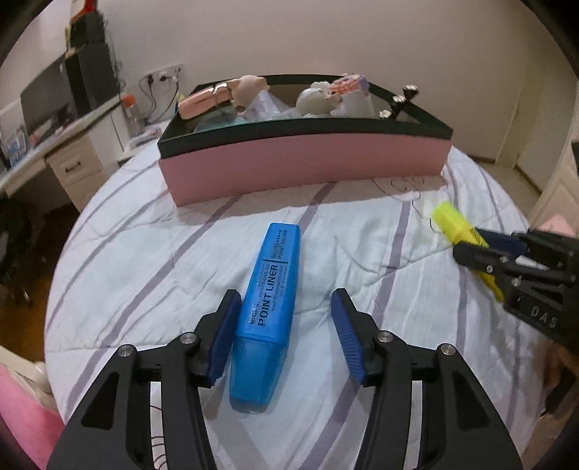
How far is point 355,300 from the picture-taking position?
0.386 ft

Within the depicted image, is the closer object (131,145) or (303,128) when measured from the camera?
(303,128)

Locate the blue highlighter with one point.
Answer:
[267, 310]

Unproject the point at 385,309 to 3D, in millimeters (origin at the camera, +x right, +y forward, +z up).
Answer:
(57, 113, -40)

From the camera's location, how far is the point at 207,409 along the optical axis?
7.7cm

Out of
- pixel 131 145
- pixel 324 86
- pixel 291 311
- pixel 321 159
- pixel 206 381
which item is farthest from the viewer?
pixel 131 145

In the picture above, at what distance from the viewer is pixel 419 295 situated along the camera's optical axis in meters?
0.12

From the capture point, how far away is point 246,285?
123 millimetres

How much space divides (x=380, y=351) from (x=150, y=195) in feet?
0.69

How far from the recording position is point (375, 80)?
3.719 feet

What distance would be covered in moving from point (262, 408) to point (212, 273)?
8.2 centimetres

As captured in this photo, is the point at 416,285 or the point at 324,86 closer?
the point at 416,285

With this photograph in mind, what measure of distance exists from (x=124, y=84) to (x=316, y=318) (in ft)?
4.92

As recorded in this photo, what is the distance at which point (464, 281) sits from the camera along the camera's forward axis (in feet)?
0.39

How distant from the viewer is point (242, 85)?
0.21 m

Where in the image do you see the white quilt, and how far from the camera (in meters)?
[152,260], 0.132 meters

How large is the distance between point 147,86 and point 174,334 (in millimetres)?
1397

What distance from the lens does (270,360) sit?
0.09m

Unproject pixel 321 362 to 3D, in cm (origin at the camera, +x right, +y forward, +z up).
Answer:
(1.8, 9.5, -6.0)
